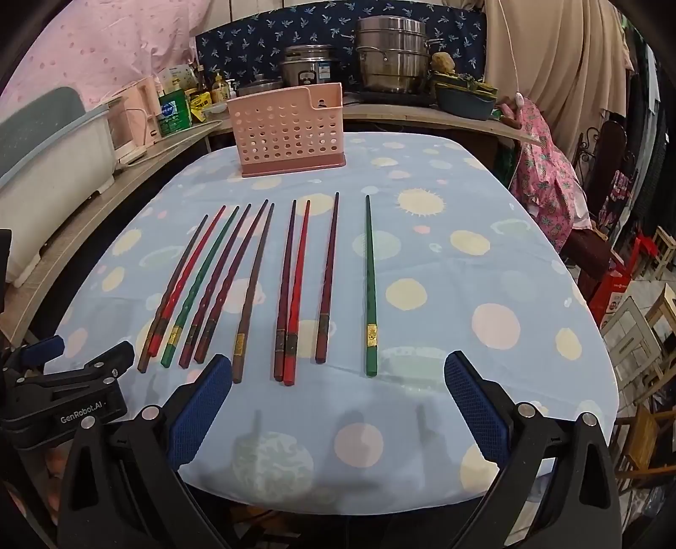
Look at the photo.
Query: Work out how far the point at x=402, y=136 is from the camera's viewpoint. (Unit: inches) Use a full sentence.
Result: The depth at the point at x=402, y=136 is 21.7 in.
Query: How far away does the point at x=261, y=365 sit from the point where this was shot, in inches? Use a full sentence.
Result: The camera sees the point at x=261, y=365 at a depth of 7.1 in.
Query: Depth estimate for the point at x=194, y=167, please. (Unit: inches) Use a full sentence.
Result: The camera is separated from the point at x=194, y=167 by 20.2 in.
Query: Tell me the distance from the viewpoint to the point at x=189, y=229. (Unit: inches) Use a full sentence.
Result: As far as I can tell, the point at x=189, y=229 is 12.5 in from the camera.
Query: Estimate the distance between the camera and the point at x=441, y=226. (Unit: inches) Use a full sentence.
Result: The point at x=441, y=226 appears at a camera distance of 11.2 in.
Query: How much distance separates the camera from the point at x=123, y=294, in inches? Use a full sentence.
Result: The point at x=123, y=294 sits 9.5 in from the camera.
